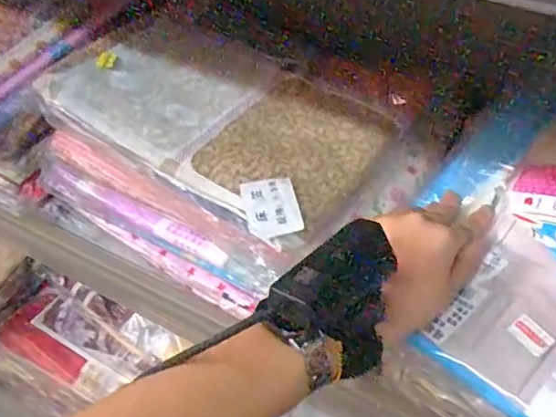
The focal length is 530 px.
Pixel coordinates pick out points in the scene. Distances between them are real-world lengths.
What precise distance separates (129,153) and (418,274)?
26.2 cm

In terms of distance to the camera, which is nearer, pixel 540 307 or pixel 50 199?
pixel 540 307

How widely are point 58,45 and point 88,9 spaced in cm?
4.8

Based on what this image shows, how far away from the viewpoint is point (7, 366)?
64.4 cm

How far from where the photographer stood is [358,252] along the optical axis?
28.9 centimetres

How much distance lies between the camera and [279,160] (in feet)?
1.424

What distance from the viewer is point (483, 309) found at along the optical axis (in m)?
0.341

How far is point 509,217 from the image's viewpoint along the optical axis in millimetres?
377

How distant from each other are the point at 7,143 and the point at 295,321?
1.258 feet

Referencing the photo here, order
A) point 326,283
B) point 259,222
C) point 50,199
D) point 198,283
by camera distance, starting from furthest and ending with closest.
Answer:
point 50,199
point 198,283
point 259,222
point 326,283

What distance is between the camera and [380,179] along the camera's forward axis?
447 millimetres

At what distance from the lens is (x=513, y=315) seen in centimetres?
33.2

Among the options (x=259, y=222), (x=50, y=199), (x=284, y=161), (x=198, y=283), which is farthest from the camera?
(x=50, y=199)

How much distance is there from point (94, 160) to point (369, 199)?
250 mm

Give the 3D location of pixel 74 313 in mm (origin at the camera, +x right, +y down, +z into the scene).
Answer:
(-267, 138, 705)

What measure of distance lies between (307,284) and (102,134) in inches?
10.60

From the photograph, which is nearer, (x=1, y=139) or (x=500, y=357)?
(x=500, y=357)

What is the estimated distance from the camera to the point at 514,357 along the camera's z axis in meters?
0.319

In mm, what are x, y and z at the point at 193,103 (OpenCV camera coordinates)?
(-76, -94, 480)

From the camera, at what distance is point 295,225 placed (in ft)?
1.292

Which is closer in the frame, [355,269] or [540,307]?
[355,269]

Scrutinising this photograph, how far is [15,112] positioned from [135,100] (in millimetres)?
120

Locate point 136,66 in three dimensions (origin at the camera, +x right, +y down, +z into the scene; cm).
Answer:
(-13.9, -13.9, 52.3)
